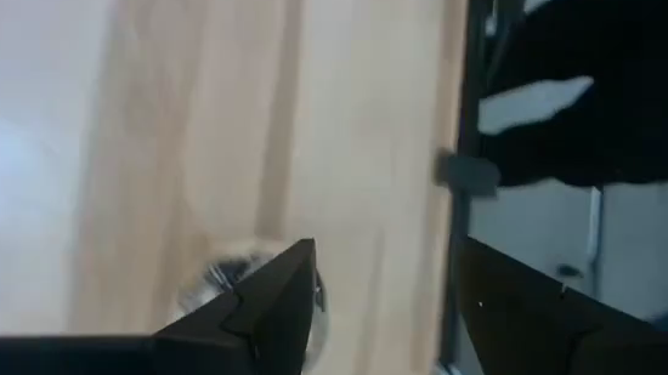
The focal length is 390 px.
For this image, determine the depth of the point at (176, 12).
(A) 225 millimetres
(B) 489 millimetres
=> A
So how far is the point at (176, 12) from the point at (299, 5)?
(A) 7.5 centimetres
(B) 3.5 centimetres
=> A
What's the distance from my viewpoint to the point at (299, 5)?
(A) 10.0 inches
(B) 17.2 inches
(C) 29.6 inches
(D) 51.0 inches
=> A
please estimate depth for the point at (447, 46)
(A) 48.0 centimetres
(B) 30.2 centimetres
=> B
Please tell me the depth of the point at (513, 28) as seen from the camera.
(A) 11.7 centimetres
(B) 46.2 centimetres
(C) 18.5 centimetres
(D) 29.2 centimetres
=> D
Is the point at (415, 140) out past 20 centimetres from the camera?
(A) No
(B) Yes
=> B
